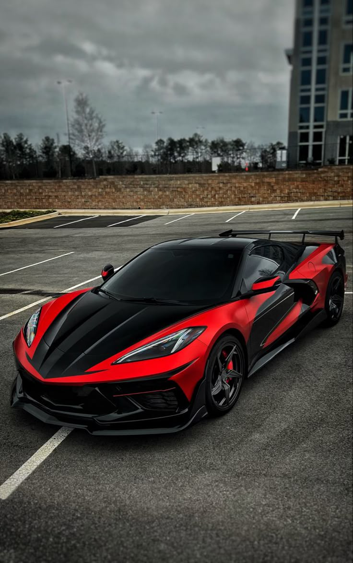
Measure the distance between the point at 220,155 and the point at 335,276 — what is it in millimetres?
34901

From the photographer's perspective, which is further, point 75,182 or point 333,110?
point 333,110

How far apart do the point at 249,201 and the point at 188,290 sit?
27.0 m

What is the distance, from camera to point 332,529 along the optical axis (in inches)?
101

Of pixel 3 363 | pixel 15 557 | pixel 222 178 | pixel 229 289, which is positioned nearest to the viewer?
pixel 15 557

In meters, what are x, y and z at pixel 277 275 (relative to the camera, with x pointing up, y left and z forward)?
(0.07, -1.12, 4.98)

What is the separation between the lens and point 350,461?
10.5 ft

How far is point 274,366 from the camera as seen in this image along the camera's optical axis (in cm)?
493

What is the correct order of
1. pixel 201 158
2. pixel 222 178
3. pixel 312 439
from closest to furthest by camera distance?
pixel 312 439
pixel 222 178
pixel 201 158

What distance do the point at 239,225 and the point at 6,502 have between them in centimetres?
1697

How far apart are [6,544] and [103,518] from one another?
0.55 m

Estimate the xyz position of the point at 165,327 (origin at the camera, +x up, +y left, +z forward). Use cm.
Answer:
(-38, 9, 369)

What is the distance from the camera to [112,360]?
338cm

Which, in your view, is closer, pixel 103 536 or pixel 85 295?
pixel 103 536

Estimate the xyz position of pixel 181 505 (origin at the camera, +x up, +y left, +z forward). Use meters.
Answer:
(-1.39, -0.03, 2.79)

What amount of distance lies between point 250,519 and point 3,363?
3.54m

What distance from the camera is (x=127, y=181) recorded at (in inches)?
1240

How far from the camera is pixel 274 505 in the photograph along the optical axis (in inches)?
109

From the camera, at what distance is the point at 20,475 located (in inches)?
124

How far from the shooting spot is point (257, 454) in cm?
332

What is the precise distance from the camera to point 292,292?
5.09 meters

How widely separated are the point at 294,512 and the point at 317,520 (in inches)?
5.5

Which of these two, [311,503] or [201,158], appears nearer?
[311,503]
